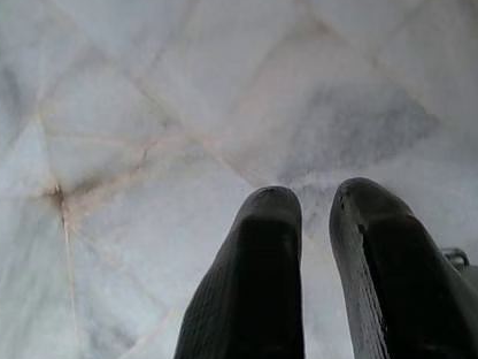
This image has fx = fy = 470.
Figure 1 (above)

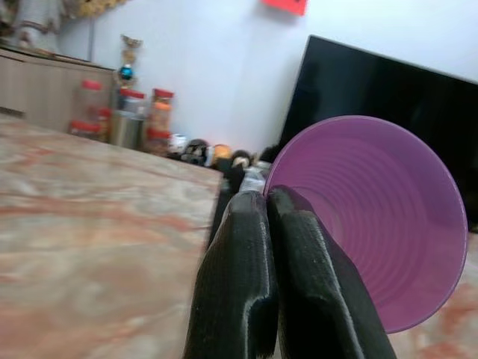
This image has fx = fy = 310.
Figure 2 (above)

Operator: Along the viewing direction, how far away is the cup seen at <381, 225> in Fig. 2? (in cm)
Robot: The photo places the cup seen at <381, 225> in Fig. 2 at a depth of 13.9 centimeters.
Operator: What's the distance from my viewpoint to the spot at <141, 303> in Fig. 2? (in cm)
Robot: The camera is separated from the spot at <141, 303> in Fig. 2 by 30.4 centimeters.
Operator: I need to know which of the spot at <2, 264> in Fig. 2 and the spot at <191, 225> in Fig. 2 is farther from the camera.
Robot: Depth comparison of the spot at <2, 264> in Fig. 2 and the spot at <191, 225> in Fig. 2: the farther is the spot at <191, 225> in Fig. 2.
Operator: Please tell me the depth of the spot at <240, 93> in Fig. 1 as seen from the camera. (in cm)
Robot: Measured from the camera, the spot at <240, 93> in Fig. 1 is 70.2 centimeters away.
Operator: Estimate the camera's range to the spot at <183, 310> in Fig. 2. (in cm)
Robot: The spot at <183, 310> in Fig. 2 lies at roughly 30.9 centimeters from the camera.
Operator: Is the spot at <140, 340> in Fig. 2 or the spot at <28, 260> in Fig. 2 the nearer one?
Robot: Of the spot at <140, 340> in Fig. 2 and the spot at <28, 260> in Fig. 2, nearest the camera position is the spot at <140, 340> in Fig. 2.
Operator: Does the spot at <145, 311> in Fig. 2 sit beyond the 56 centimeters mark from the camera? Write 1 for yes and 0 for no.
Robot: 0
